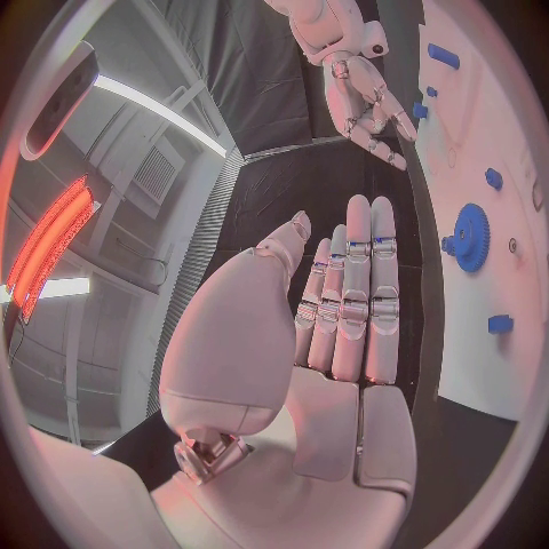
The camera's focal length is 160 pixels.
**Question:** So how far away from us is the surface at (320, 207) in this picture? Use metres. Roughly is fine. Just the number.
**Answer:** 0.86

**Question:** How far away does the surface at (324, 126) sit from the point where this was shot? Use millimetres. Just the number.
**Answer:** 1003

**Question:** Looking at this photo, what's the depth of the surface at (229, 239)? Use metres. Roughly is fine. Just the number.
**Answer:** 1.15

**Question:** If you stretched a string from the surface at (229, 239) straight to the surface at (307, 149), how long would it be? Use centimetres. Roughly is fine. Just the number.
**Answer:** 85

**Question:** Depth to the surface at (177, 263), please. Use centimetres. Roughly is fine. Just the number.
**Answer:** 142

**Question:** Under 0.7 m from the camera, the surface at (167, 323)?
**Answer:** No.

